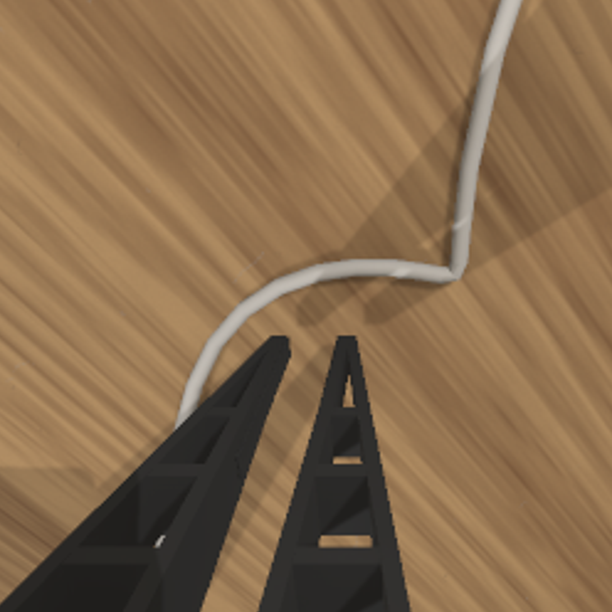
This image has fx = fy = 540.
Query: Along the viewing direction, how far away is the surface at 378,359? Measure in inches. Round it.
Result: About 5 in.
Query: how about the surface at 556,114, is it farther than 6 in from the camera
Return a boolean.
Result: False
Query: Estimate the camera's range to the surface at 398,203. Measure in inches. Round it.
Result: About 4 in.
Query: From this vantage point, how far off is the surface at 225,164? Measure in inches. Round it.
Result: I'd estimate 5 in.
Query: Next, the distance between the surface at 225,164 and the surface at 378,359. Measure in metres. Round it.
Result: Roughly 0.06 m in a straight line.
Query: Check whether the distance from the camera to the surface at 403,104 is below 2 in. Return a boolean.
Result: False
